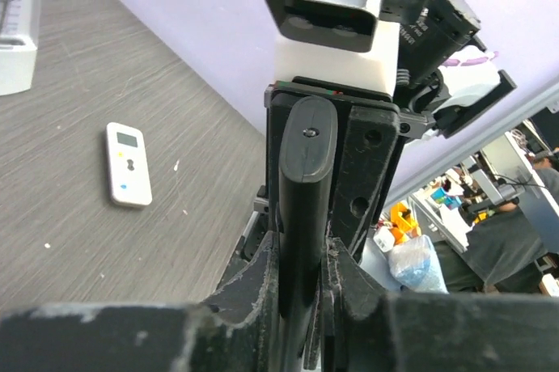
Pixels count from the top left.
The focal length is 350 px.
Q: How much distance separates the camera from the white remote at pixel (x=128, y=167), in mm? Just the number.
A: 467
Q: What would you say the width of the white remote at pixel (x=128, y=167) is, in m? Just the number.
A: 0.049
